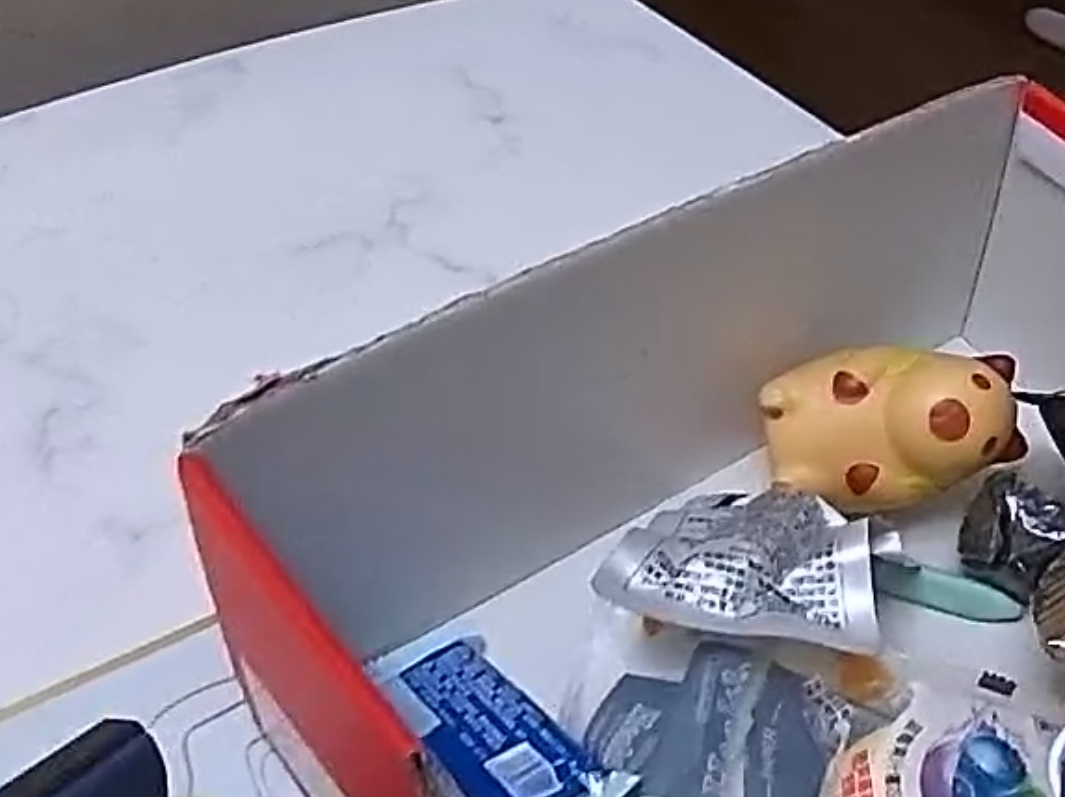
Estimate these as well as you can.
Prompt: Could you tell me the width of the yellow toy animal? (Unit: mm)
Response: It's about 46mm across.

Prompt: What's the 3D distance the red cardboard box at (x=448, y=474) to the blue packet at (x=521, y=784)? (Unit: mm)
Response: ~81mm

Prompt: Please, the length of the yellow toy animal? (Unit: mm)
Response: Probably 71mm.

